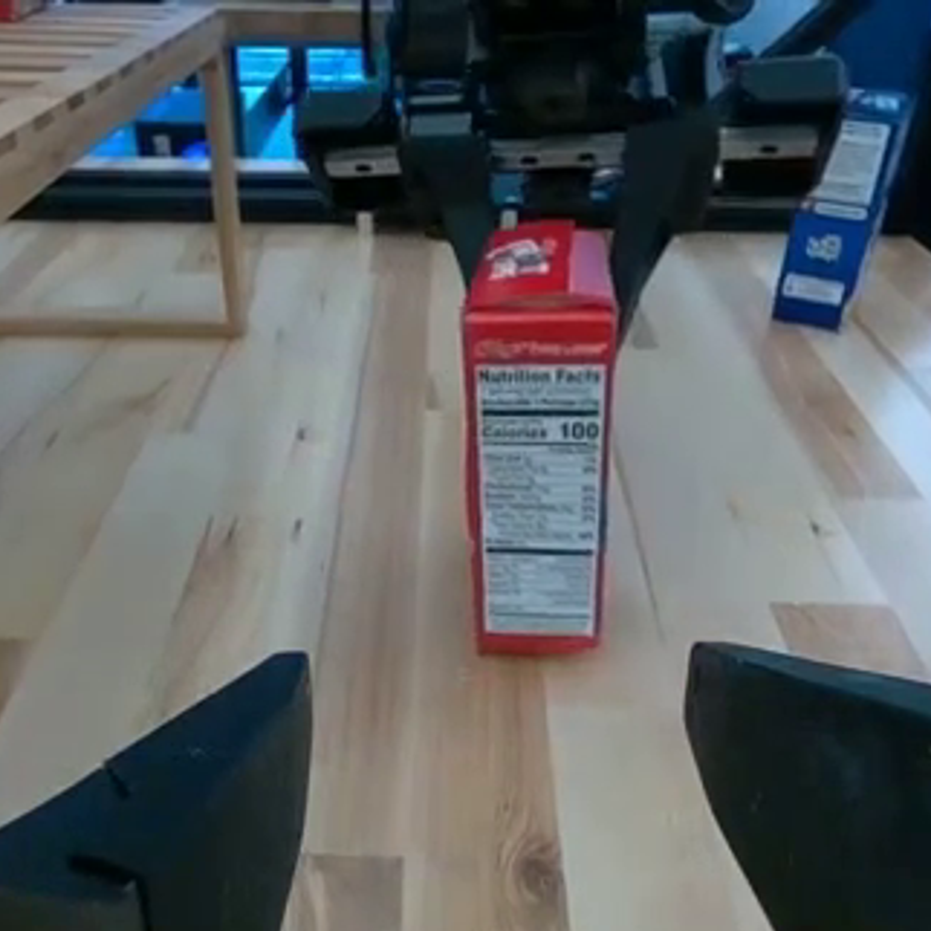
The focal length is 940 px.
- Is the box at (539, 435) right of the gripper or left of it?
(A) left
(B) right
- (B) right
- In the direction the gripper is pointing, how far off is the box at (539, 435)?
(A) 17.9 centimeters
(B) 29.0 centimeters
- (A) 17.9 centimeters
